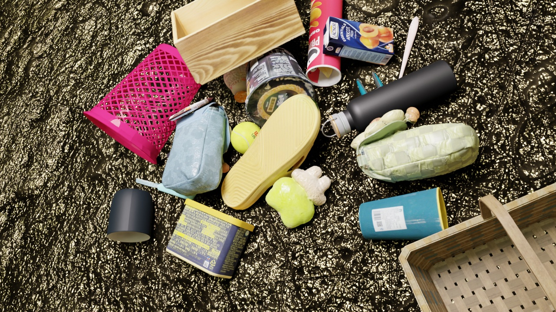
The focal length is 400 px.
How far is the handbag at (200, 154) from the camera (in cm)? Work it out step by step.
Edge pixels: (211, 102), (187, 195)
Real span parallel to the image plane ≈ 19.4 cm
Span in pixels = sqrt((211 - 187)^2 + (195 - 102)^2) = 96 px
Distance from the camera = focal length * real span / span in pixels = 400 * 19.4 / 96 = 80.8 cm
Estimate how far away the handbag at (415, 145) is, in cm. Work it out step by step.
Edge pixels: (356, 154), (478, 136)
Real span parallel to the image plane ≈ 19.4 cm
Span in pixels = sqrt((478 - 356)^2 + (154 - 136)^2) = 123 px
Distance from the camera = focal length * real span / span in pixels = 400 * 19.4 / 123 = 63.1 cm
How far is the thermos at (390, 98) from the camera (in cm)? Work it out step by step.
Edge pixels: (323, 125), (450, 68)
Real span parallel to the image plane ≈ 23.9 cm
Span in pixels = sqrt((450 - 323)^2 + (125 - 68)^2) = 139 px
Distance from the camera = focal length * real span / span in pixels = 400 * 23.9 / 139 = 68.8 cm
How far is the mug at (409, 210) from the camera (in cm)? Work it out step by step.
Edge pixels: (359, 227), (445, 209)
Real span parallel to the image plane ≈ 13.5 cm
Span in pixels = sqrt((445 - 359)^2 + (227 - 209)^2) = 88 px
Distance from the camera = focal length * real span / span in pixels = 400 * 13.5 / 88 = 61.4 cm
